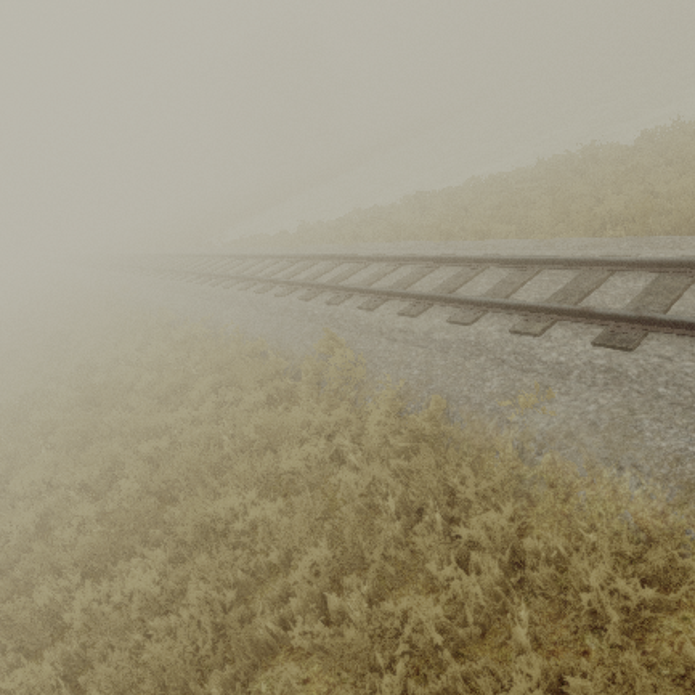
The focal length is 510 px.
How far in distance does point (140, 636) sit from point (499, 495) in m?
3.93

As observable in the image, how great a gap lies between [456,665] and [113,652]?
12.4ft

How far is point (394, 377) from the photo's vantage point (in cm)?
765

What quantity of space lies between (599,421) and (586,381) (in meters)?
0.71

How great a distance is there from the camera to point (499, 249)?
10.8 m

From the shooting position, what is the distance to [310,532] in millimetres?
5643

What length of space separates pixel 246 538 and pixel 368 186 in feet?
96.7

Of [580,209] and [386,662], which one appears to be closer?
[386,662]

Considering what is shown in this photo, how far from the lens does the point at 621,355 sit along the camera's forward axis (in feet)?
19.3

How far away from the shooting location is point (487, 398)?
6363mm

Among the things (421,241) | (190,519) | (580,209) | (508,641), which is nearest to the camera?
(508,641)

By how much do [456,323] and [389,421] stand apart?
2.12 metres

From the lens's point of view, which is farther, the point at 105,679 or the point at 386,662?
the point at 105,679

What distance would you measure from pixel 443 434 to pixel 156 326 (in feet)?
40.2

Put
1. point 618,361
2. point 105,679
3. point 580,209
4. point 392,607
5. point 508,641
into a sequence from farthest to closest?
1. point 580,209
2. point 618,361
3. point 105,679
4. point 392,607
5. point 508,641

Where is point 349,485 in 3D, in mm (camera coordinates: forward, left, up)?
(6332, -21, -1614)

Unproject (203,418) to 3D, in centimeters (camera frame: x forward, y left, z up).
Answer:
(908, 250, -118)

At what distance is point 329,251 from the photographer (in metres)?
16.1

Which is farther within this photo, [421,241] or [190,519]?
[421,241]

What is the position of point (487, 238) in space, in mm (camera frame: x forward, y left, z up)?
(12258, -3398, 2697)
